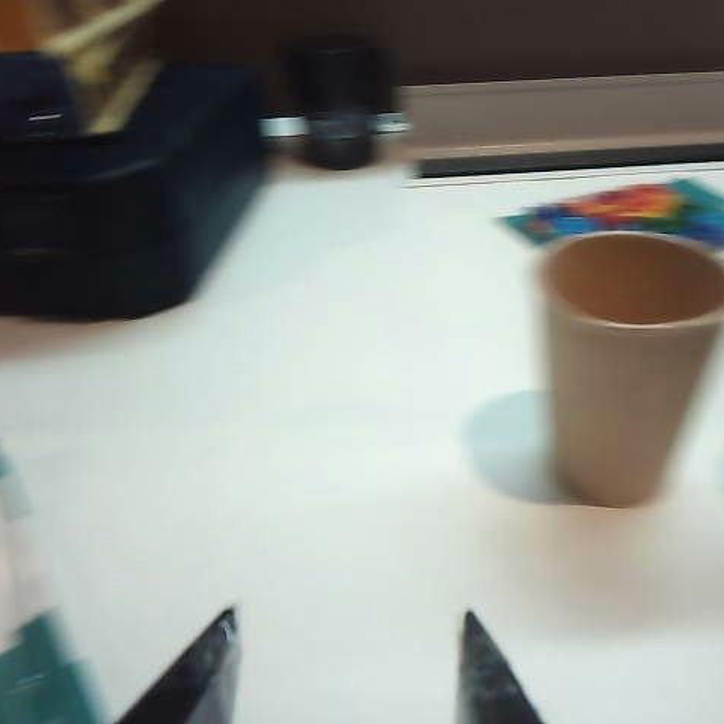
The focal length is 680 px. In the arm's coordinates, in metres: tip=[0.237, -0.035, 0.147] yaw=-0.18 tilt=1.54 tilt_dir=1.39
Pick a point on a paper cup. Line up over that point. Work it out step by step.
Paper cup: at (631, 362)
Where the gripper would land: below the picture
Offset right in the picture ≈ 0.079 m
Offset up in the picture ≈ 0.136 m
Picture right, in the arm's axes = (cos(yaw), sin(yaw)) = (cos(-0.18), sin(-0.18)) = (0.984, -0.179)
Picture up, in the arm's axes = (-sin(yaw), cos(yaw)) = (0.179, 0.984)
Move = offset right × picture right + offset up × picture up = 0.079 × (0.984, -0.179) + 0.136 × (0.179, 0.984) = (0.102, 0.120) m
Target = tip + move = (0.237, -0.035) + (0.102, 0.120) = (0.339, 0.085) m
Distance to move = √(0.102² + 0.120²) = 0.157 m
Already lined up (within 0.02 m)? 0.157 ≥ 0.02, so no
